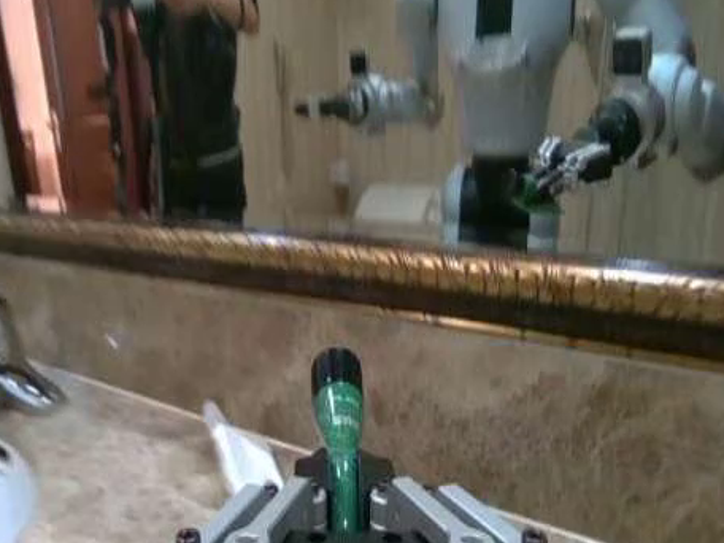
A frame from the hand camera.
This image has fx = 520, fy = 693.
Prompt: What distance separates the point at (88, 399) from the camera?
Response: 25.6in

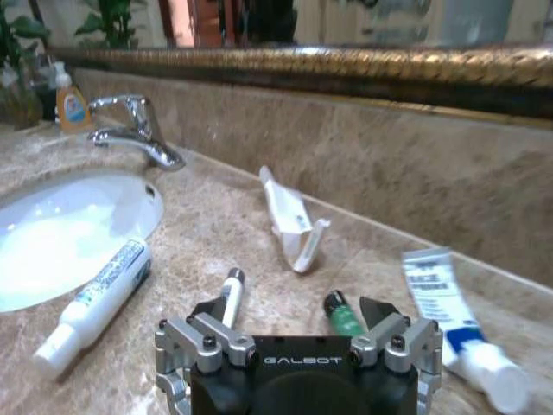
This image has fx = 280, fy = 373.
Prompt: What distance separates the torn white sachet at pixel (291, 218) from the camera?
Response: 14.8in

